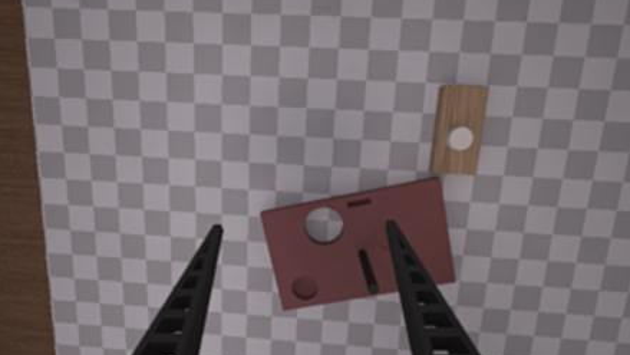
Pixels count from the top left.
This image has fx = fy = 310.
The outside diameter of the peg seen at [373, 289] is 0.008 metres.
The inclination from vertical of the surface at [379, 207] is 90°.
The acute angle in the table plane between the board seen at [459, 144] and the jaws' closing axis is 85°.
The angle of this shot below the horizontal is 82°.
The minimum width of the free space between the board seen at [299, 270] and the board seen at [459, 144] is 0.004 metres.
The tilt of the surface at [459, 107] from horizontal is 0°.
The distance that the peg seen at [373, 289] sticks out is 0.069 metres.
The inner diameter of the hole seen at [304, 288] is 0.025 metres.
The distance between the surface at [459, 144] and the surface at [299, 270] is 0.178 metres.
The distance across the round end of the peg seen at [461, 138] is 0.018 metres.
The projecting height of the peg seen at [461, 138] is 0.009 metres.
